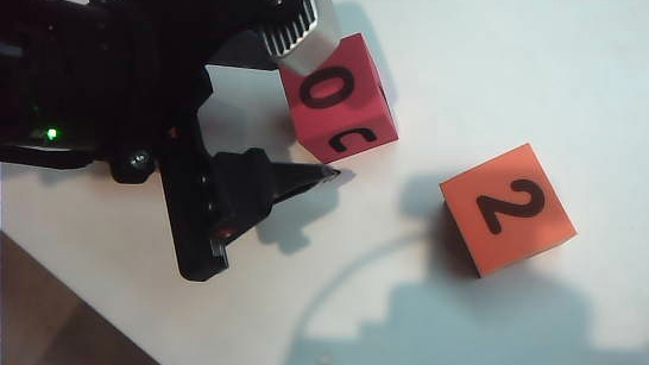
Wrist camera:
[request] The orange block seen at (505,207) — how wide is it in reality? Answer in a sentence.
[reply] Side to side, the width of the orange block seen at (505,207) is about 0.050 m.
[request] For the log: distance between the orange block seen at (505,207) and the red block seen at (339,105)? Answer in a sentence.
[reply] Measured in 3D, the distance from the orange block seen at (505,207) to the red block seen at (339,105) is 0.105 m.
